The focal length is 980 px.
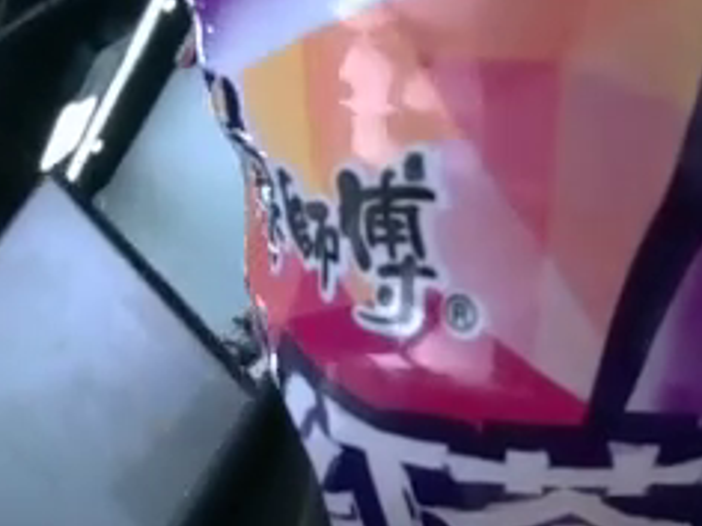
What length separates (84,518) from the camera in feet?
2.755

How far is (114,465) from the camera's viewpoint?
807 mm

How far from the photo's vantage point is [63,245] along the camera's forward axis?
76.7 centimetres

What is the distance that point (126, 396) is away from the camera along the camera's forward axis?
77.9 centimetres
